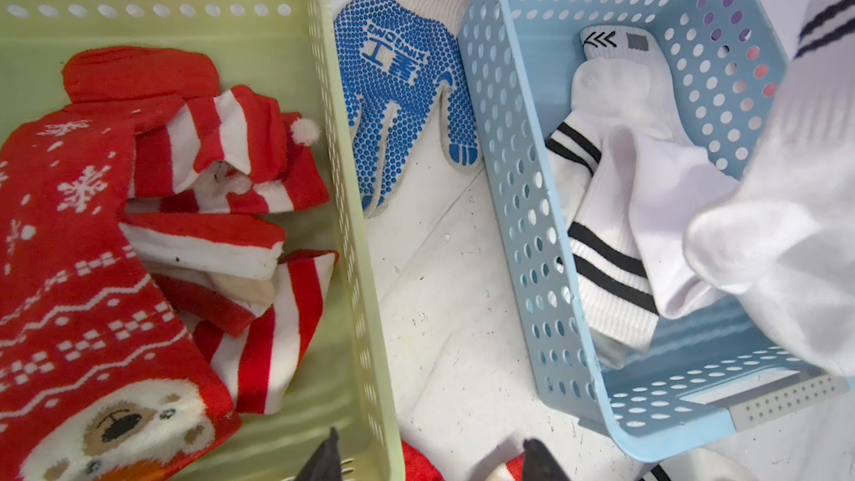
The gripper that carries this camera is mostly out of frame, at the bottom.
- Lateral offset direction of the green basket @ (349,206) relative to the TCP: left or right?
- Left for the green basket @ (349,206).
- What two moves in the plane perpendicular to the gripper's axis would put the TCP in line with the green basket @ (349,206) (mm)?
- Shift 39 mm left and 26 mm up.
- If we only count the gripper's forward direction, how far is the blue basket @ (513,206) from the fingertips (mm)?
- 163 mm or so.
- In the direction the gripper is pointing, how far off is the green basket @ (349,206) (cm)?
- 9.6 cm from the fingertips.
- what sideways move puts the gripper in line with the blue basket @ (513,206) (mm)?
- Probably 48 mm right.
